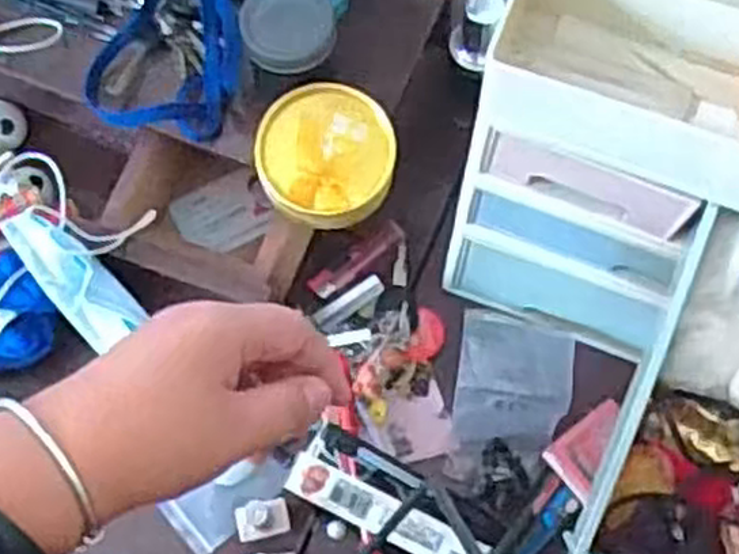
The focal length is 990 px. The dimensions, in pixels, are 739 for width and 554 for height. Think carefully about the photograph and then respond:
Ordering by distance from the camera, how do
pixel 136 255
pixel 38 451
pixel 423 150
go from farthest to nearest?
pixel 423 150, pixel 136 255, pixel 38 451

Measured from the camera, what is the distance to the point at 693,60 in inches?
17.87

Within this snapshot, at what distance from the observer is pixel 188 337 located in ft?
1.248

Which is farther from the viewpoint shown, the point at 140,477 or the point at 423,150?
the point at 423,150

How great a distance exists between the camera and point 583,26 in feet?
1.503

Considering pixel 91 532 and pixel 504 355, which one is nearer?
pixel 91 532

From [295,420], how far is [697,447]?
0.193 m

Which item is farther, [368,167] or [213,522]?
[213,522]

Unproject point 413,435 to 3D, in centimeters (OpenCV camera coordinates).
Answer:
(3.0, 10.6, 66.6)

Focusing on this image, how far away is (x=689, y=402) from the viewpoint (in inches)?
18.42

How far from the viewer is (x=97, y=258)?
2.045 ft

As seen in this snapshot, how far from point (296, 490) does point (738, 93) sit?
346 millimetres

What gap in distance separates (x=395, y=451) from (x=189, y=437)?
298 millimetres

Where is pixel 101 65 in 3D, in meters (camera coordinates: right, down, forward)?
(-0.172, -0.135, 0.625)

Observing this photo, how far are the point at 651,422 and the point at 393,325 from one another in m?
0.219

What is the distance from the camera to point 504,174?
50.2 centimetres

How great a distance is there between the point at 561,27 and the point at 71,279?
0.343 metres

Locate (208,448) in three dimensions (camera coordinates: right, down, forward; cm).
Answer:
(-6.3, 6.7, 38.5)

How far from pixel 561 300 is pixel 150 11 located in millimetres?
329

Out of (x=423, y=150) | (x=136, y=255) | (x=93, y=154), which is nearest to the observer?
(x=136, y=255)

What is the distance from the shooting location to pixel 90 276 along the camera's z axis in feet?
2.049

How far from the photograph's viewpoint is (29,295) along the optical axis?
64.5 centimetres

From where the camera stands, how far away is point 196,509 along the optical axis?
64.7 cm
